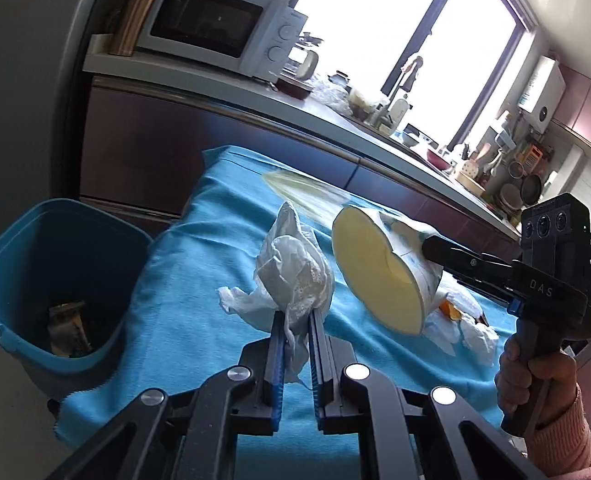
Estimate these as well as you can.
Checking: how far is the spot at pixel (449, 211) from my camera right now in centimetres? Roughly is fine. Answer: 102 cm or so.
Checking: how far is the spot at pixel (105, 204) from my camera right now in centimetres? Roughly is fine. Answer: 62 cm or so.
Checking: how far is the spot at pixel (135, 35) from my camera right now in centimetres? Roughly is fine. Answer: 43 cm or so.
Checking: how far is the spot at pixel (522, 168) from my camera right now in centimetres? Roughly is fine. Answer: 164 cm or so.
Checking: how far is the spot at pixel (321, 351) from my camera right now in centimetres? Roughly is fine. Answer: 9 cm or so.
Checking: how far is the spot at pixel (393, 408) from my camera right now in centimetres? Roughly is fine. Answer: 6 cm or so.
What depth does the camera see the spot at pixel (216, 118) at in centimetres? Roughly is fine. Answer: 59 cm, roughly.
